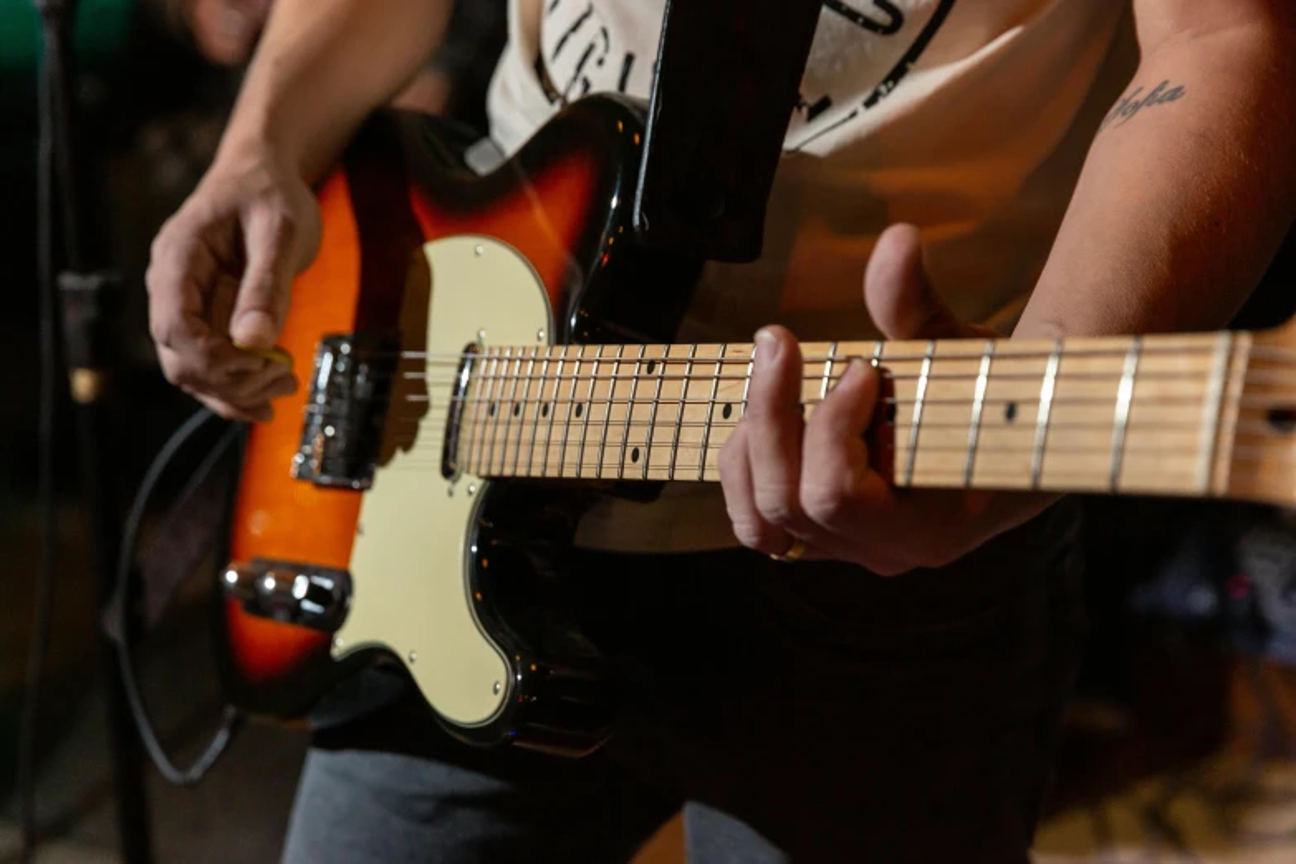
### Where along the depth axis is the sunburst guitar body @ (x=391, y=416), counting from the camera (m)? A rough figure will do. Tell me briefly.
From the lens, the sunburst guitar body @ (x=391, y=416) is about 0.67m away.

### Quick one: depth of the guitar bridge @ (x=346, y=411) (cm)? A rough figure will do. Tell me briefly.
Seen from the camera, the guitar bridge @ (x=346, y=411) lies at a depth of 68cm.

